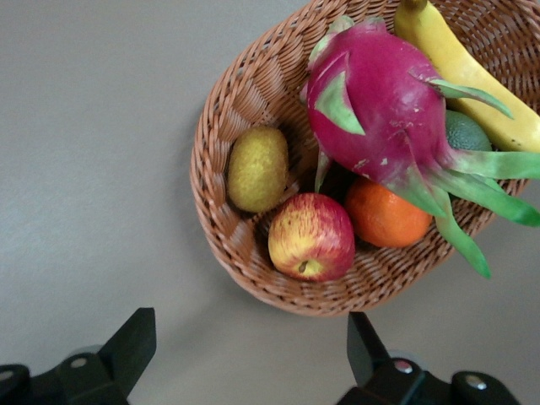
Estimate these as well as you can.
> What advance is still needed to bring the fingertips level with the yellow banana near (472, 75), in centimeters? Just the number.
13.7
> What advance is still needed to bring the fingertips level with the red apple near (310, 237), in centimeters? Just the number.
8.6
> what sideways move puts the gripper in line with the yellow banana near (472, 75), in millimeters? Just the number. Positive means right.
186
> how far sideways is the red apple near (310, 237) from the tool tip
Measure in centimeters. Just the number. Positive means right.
3.9
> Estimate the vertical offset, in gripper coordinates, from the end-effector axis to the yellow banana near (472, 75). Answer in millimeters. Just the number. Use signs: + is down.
-166
